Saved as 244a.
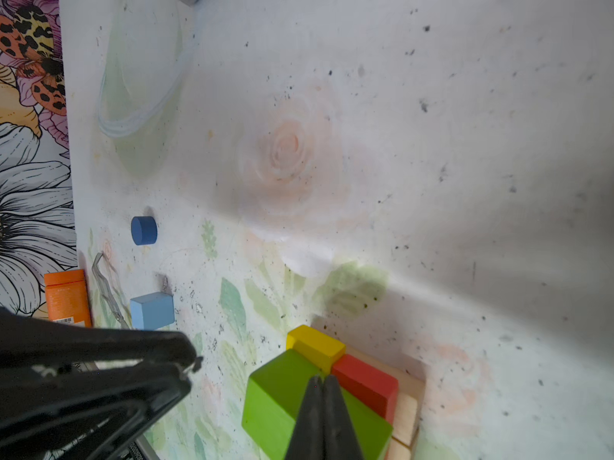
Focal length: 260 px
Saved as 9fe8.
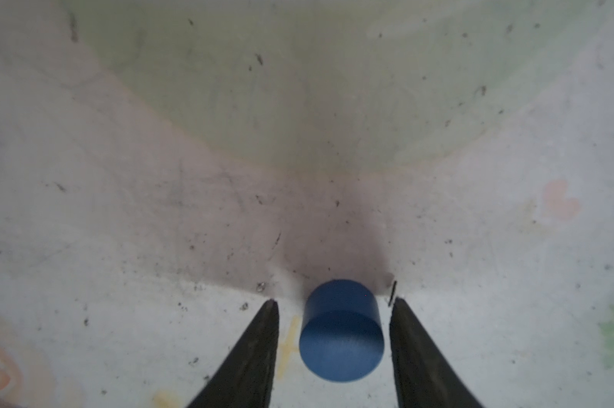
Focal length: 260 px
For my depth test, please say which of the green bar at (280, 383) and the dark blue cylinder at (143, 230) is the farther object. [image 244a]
The dark blue cylinder
